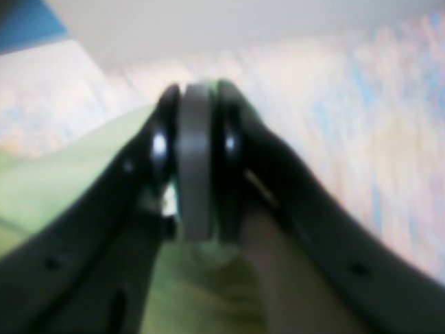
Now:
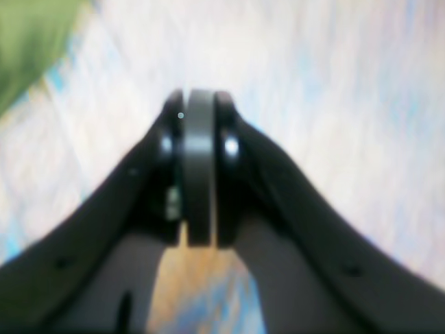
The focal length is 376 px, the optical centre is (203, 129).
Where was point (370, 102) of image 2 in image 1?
hidden
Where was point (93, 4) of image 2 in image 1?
hidden
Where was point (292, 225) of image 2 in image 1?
on the gripper
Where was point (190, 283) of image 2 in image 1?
out of view
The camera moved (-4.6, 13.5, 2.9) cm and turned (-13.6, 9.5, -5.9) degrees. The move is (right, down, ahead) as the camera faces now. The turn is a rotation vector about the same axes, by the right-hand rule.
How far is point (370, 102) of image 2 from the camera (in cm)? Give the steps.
Match in image 1: hidden, so can't triangulate
Depth ≈ 37.3 cm
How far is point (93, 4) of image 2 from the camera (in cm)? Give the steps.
Match in image 1: hidden, so can't triangulate
Depth ≈ 51.7 cm
